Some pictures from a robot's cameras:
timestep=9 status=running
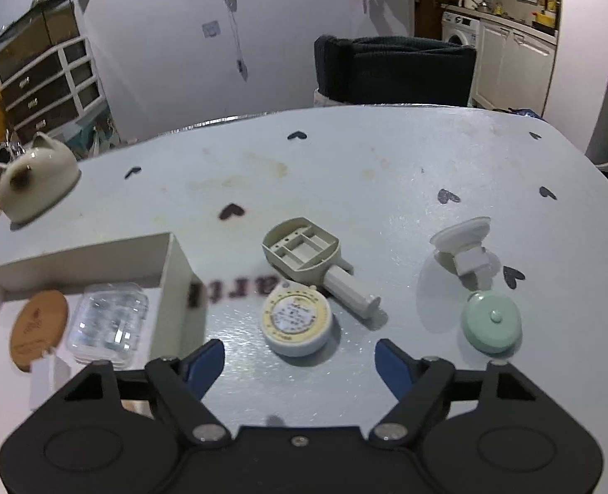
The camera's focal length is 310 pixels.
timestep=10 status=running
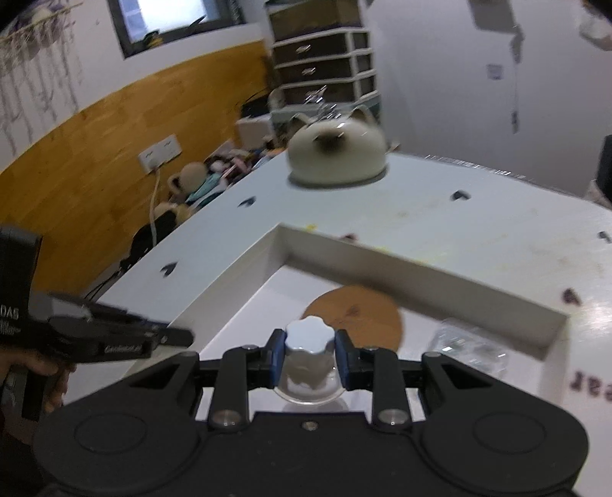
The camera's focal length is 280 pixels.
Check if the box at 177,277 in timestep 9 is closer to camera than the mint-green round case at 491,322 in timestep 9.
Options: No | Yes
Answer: No
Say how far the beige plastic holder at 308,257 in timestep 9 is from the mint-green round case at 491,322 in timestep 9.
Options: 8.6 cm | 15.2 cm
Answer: 15.2 cm
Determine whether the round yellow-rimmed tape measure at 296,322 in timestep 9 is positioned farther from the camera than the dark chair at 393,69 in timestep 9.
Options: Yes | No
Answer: No
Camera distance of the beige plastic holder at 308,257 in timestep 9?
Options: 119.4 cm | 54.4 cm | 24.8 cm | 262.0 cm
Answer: 24.8 cm
